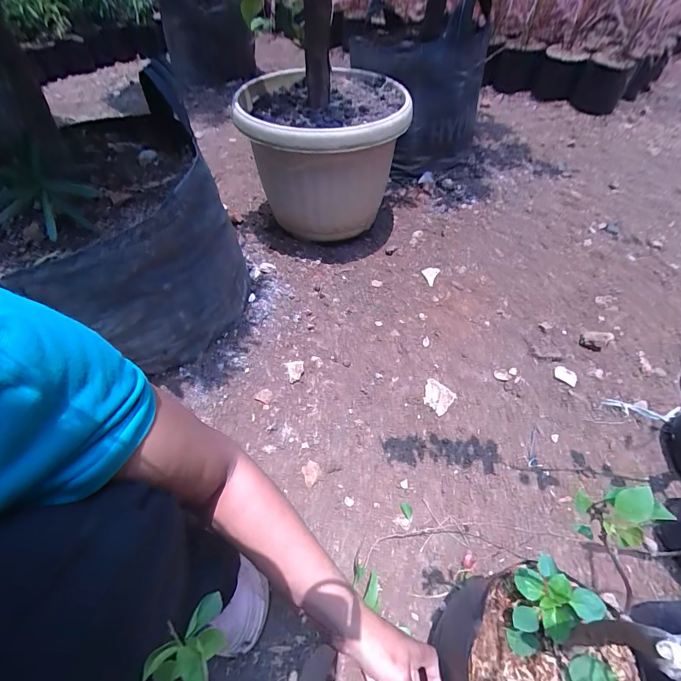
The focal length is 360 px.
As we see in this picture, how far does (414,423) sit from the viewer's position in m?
0.629

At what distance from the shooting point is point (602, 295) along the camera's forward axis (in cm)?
77.3

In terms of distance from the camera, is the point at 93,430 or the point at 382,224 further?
the point at 382,224

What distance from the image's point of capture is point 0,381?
0.535ft

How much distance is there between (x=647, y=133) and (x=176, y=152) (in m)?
1.343

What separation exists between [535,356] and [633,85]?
1.086 metres

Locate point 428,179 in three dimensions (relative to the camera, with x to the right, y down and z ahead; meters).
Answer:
(0.251, -0.458, 1.016)

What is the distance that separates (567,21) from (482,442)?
125.7 centimetres

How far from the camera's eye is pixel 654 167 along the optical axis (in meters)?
0.991

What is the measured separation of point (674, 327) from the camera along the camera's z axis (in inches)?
28.57

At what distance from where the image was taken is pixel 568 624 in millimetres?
314

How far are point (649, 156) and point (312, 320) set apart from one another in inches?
43.36

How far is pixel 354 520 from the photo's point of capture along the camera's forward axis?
0.540 meters

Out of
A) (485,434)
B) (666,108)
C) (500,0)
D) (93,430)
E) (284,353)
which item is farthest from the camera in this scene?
(666,108)

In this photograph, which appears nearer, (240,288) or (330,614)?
(330,614)

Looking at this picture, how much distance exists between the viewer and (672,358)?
0.689m

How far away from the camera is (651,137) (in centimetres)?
107.3

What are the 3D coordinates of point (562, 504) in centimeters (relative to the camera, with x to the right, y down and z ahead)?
(34.7, 25.5, 55.5)

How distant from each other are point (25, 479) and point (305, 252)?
0.760 meters

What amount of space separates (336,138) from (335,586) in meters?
0.670

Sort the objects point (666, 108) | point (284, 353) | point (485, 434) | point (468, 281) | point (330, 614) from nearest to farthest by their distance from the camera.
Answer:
point (330, 614) → point (485, 434) → point (284, 353) → point (468, 281) → point (666, 108)

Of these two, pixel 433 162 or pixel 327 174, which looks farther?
pixel 433 162

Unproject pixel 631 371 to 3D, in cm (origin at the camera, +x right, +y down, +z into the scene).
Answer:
(55.7, 5.9, 68.1)
